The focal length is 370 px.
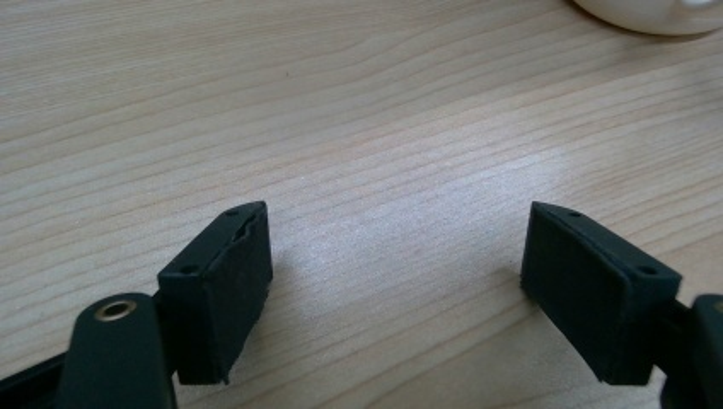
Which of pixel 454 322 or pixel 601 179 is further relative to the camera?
pixel 601 179

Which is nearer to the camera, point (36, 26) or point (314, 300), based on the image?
point (314, 300)

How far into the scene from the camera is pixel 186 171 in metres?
0.12

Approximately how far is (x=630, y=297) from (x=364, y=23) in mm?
143

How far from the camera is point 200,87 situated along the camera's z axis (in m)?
0.14

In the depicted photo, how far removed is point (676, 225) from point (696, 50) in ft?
0.30

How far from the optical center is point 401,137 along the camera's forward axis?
12.9 centimetres

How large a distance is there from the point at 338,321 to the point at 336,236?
0.03 m

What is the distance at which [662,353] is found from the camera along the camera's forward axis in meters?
0.06

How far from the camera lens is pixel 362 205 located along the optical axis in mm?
116

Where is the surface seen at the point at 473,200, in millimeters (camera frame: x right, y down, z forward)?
(35, -1, 117)

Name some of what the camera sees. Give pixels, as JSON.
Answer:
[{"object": "mug", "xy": [648, 14]}]

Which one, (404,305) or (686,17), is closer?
(404,305)

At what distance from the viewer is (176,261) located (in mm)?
65

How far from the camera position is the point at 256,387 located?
0.09m

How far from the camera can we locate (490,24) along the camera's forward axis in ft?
0.52

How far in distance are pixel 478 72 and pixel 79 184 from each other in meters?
0.15

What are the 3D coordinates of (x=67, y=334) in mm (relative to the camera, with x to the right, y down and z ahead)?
(-78, 34, 97)
